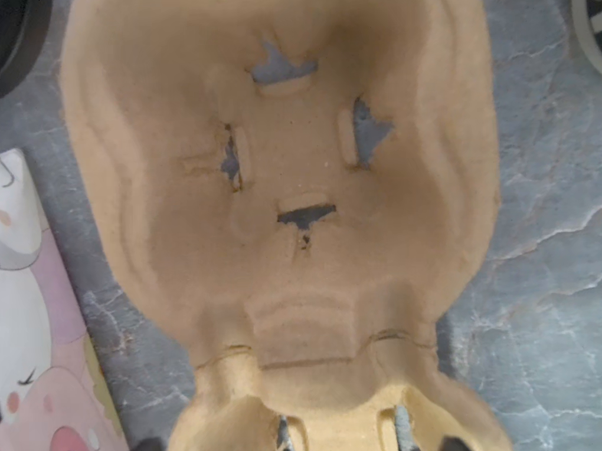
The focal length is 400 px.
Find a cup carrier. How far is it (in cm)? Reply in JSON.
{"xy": [278, 168], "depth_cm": 14.0}
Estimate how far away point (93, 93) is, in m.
0.101
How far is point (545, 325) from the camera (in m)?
0.142
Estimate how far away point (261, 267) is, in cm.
12.7
